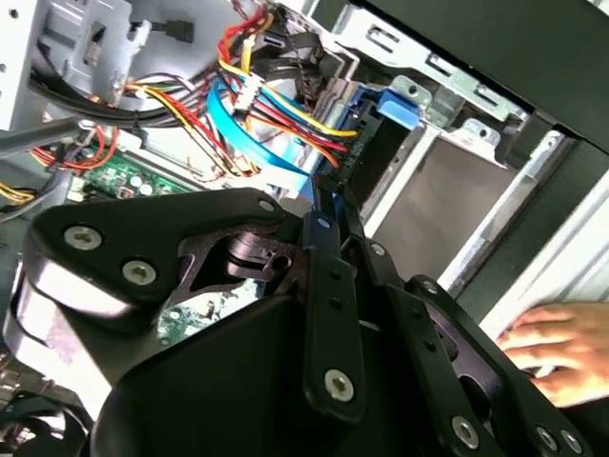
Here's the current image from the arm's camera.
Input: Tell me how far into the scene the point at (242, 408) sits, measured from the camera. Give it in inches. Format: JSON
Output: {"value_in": 2.5}
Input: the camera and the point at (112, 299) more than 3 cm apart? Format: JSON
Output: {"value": true}
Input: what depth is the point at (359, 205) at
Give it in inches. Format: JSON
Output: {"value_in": 6.9}
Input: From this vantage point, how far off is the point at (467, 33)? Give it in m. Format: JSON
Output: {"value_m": 0.130}
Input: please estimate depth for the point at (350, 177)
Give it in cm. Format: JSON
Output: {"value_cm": 16.6}
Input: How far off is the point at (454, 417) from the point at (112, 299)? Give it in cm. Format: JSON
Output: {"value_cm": 6.5}
